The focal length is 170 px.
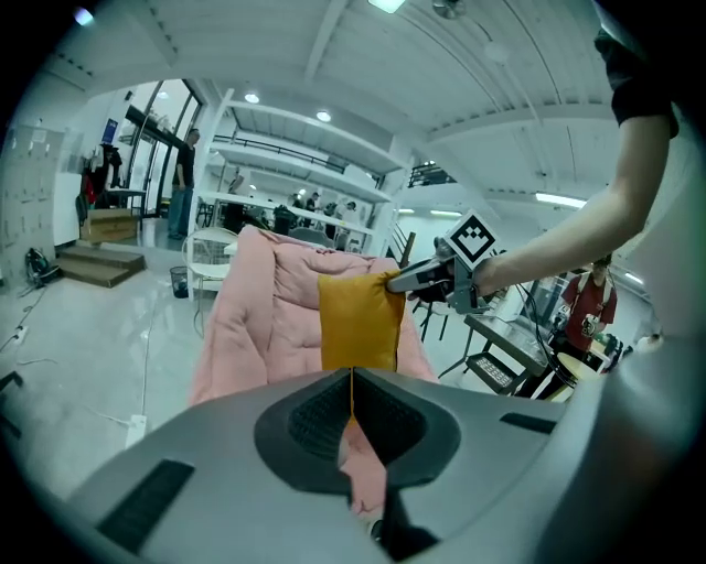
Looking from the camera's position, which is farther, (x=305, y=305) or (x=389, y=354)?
(x=305, y=305)

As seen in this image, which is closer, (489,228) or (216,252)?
(489,228)

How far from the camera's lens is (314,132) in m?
1.33

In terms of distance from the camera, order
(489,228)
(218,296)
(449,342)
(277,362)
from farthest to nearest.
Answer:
(449,342) → (277,362) → (218,296) → (489,228)

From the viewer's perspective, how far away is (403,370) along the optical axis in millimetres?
490

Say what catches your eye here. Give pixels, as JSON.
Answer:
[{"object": "ribbed white ceiling", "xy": [462, 66]}]

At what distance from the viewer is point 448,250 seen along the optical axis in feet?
0.77

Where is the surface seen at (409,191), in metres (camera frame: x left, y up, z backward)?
(-1.791, 2.878, -4.651)

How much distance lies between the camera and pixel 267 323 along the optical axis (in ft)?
1.57

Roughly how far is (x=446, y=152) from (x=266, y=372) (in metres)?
3.67

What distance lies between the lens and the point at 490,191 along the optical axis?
282.2cm

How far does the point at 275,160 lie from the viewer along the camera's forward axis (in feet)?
4.01

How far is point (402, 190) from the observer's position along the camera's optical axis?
175.8 centimetres

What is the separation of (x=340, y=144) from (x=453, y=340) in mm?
2951

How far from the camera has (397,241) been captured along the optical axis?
17.316 feet

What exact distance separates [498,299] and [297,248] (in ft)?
15.71

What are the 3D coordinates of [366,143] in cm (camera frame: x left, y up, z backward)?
(-15.1, 142.4, -140.4)

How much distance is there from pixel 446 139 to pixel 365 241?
198.5cm
